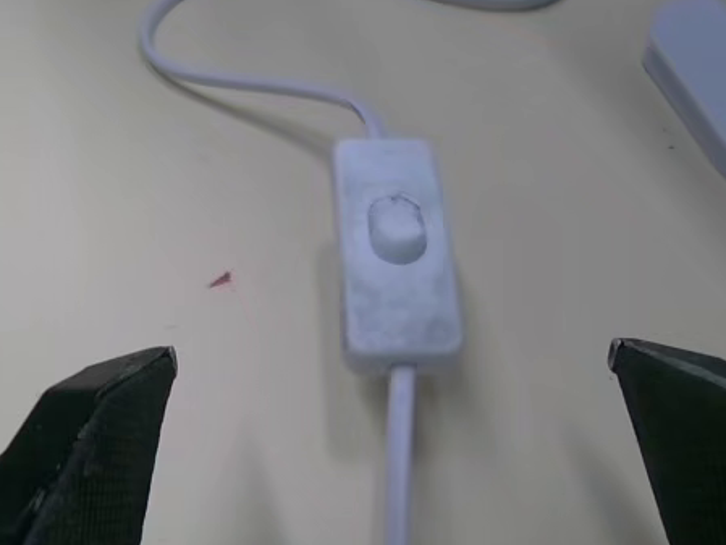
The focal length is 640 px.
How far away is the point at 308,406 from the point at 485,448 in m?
0.04

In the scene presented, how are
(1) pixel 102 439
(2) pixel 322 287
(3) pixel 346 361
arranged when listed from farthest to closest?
(2) pixel 322 287 > (3) pixel 346 361 > (1) pixel 102 439

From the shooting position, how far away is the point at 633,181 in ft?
0.71

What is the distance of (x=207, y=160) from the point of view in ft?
0.66

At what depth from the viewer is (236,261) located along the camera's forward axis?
18.1 centimetres

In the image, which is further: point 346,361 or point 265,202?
point 265,202

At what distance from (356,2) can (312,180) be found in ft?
0.30

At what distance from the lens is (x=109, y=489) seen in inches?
2.83

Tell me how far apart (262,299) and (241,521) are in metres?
0.06

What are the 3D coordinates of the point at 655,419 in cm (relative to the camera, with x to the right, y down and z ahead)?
(4.2, 2.1, 9.1)

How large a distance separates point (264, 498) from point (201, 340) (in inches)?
1.79

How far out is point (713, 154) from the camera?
220mm

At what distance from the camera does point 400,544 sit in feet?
0.44

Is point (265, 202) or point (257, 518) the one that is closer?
point (257, 518)

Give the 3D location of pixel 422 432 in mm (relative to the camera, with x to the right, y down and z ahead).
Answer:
(15, 40, 157)

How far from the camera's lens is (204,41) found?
23.0cm

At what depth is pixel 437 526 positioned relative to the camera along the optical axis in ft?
0.47

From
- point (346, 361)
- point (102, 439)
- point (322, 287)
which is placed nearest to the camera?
point (102, 439)

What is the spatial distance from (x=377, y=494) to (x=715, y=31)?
0.624 ft

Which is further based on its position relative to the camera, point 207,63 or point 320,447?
point 207,63

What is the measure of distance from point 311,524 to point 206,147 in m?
0.12

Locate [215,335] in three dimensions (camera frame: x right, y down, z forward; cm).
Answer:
(-3.9, 1.7, 16.7)

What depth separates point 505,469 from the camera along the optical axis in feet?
0.50
